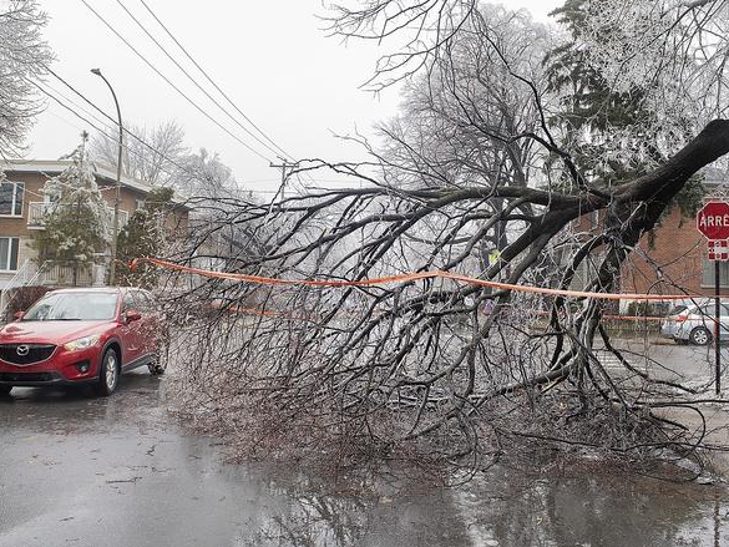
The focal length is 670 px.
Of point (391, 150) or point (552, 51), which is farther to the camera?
point (391, 150)

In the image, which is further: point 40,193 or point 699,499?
point 40,193

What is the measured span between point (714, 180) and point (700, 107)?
925 centimetres

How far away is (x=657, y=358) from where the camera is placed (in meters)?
14.6

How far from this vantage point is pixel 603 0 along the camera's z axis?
10365 mm

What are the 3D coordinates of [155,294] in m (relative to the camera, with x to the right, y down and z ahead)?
(-2.26, 0.23, 7.24)

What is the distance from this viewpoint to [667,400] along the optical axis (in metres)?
7.30

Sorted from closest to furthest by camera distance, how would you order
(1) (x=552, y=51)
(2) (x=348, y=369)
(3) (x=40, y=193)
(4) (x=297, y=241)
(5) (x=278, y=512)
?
(5) (x=278, y=512)
(2) (x=348, y=369)
(4) (x=297, y=241)
(1) (x=552, y=51)
(3) (x=40, y=193)

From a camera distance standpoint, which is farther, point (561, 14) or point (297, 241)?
point (561, 14)

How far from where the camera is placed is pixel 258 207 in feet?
23.1

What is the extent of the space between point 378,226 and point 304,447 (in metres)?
2.52

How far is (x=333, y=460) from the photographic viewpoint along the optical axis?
18.1 feet

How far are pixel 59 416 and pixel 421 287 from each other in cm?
464

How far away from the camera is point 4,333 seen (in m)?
8.86

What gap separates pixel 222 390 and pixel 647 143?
8.60 metres

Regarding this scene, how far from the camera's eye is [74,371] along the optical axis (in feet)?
28.4

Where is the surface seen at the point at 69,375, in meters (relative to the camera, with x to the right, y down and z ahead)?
(-3.80, 1.31, 8.61)

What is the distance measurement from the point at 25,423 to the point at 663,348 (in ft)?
50.2

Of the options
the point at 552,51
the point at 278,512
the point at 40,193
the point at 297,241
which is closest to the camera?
the point at 278,512

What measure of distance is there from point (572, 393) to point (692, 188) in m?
16.0

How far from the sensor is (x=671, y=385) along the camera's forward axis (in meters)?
6.52

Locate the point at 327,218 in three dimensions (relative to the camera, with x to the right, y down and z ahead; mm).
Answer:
(-410, -600, 7378)

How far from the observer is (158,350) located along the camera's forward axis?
8153 mm
